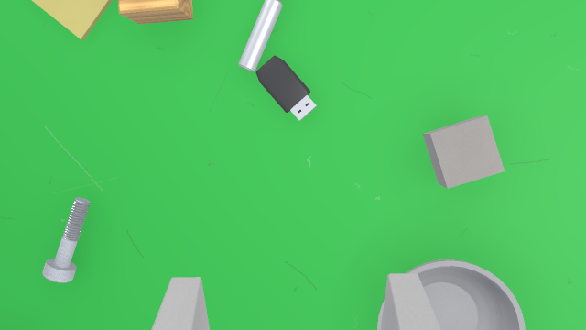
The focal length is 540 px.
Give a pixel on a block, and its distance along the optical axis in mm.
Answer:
(463,152), 297 mm

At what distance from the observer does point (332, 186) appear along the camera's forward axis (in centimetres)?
33.8

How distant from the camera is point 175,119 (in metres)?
0.346

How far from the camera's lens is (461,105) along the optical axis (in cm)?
32.7

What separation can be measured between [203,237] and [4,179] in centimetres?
14.1

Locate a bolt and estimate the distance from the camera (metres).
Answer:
[67, 246], 0.344 metres

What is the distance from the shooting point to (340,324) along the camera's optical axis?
0.342 metres

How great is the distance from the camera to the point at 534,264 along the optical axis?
0.328 metres

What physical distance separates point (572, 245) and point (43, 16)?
1.190 ft

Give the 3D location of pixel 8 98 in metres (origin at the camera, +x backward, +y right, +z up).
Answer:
(-0.358, -0.189, 0.044)

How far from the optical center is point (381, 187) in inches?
13.18

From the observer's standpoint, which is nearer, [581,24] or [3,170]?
[581,24]

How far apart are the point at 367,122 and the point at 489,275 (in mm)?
113

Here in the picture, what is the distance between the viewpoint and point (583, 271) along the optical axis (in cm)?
32.5

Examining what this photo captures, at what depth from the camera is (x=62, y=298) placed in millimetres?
361

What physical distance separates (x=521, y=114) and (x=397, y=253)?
112 mm

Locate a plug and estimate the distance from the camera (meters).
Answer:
(286, 87), 0.330 meters

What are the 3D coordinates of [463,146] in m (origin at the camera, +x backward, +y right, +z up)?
(-0.297, 0.094, 0.010)

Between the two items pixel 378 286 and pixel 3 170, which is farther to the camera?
pixel 3 170

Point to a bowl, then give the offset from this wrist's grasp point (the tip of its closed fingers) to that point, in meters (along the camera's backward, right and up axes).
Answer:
(467, 297), offset (-0.191, 0.106, -0.045)
